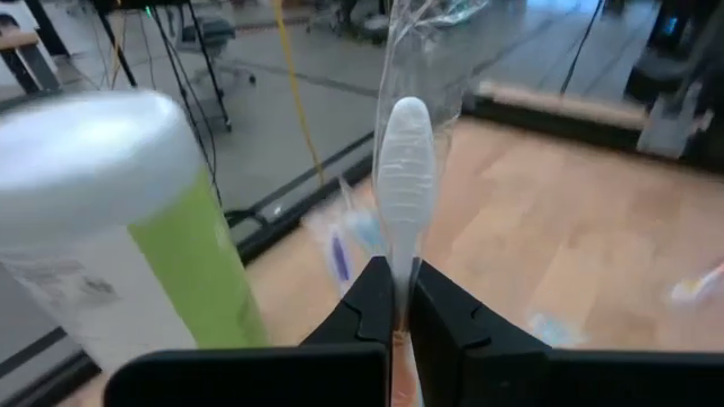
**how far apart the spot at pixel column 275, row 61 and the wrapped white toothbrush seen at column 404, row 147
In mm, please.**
4483 millimeters

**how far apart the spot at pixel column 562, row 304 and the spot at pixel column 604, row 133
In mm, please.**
337 millimeters

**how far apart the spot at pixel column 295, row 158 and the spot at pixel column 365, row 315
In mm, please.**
2363 millimeters

